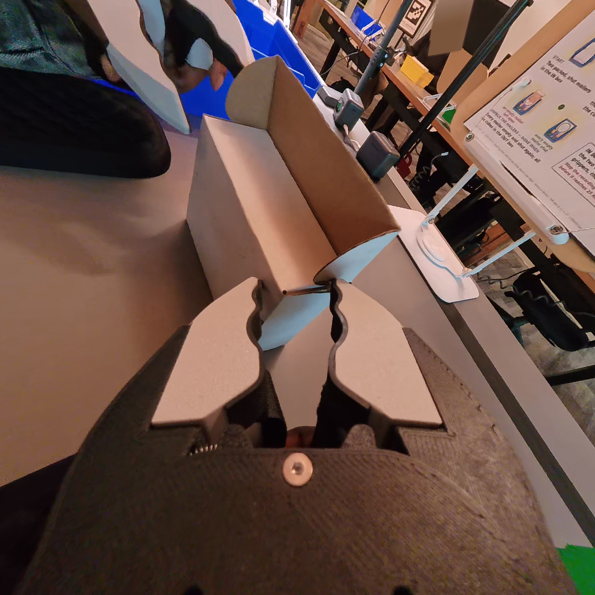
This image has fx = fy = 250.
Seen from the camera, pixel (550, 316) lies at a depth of 55.0 inches.
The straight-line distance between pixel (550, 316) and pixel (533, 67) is 61.5 inches.
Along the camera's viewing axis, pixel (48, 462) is 5.2 inches out.
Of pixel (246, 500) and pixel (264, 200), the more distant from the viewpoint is pixel (264, 200).
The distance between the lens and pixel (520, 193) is 13.7 inches.
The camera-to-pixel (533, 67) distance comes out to 14.0 inches.
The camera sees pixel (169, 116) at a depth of 6.4 inches.
